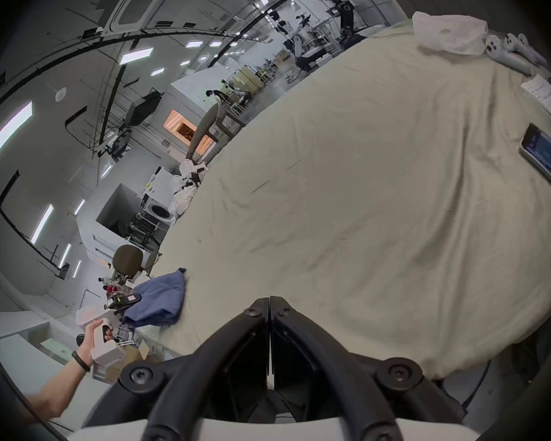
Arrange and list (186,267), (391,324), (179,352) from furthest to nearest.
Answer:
(186,267) > (179,352) > (391,324)

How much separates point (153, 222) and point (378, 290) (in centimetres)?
799.4

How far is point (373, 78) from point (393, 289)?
48.0 cm

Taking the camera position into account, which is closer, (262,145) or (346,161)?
(346,161)

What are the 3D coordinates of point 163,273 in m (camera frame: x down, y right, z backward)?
(0.233, -0.486, -0.680)

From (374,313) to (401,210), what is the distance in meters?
0.110

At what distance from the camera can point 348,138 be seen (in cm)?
28.6

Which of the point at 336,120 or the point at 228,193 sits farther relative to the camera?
the point at 228,193

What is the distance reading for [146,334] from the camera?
18.85 inches

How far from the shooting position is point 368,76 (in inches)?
13.66

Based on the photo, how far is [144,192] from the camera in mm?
2255

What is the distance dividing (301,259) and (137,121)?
8.247 metres

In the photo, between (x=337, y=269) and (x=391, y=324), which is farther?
(x=337, y=269)

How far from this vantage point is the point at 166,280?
454 mm

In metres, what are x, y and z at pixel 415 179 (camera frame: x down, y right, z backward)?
(-0.046, 0.161, -0.168)

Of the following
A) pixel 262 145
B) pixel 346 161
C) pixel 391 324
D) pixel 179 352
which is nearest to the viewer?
pixel 391 324

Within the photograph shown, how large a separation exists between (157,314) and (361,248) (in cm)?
49.4

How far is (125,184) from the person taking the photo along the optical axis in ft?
18.594

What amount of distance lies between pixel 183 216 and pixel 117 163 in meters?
7.960

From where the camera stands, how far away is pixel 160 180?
2.460 metres

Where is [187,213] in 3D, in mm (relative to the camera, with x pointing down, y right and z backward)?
(-36, -460, -886)

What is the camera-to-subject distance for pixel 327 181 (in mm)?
274

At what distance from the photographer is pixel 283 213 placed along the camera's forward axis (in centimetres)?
30.9
